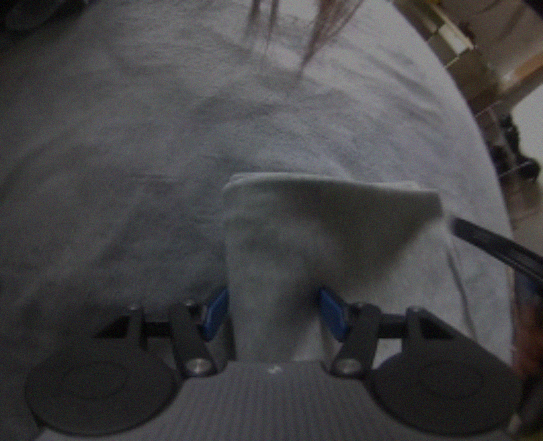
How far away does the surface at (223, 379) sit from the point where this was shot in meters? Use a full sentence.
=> The surface at (223, 379) has a depth from the camera of 0.055 m.
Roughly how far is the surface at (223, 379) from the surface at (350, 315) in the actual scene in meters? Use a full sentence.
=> Taking depth into account, the surface at (223, 379) and the surface at (350, 315) are 0.060 m apart.
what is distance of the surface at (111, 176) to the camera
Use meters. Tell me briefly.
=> The depth of the surface at (111, 176) is 0.127 m.
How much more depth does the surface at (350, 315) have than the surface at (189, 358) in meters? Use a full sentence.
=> Along the viewing axis, the surface at (350, 315) lies beyond the surface at (189, 358) by 0.033 m.
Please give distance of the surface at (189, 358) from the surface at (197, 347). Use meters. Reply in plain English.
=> Straight-line distance, the surface at (189, 358) to the surface at (197, 347): 0.006 m.
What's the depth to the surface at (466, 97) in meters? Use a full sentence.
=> The surface at (466, 97) has a depth from the camera of 1.217 m.
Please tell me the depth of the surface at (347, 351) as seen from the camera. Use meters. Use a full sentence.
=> Seen from the camera, the surface at (347, 351) lies at a depth of 0.067 m.
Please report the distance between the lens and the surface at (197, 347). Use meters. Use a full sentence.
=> By my estimate, the surface at (197, 347) is 0.068 m from the camera.
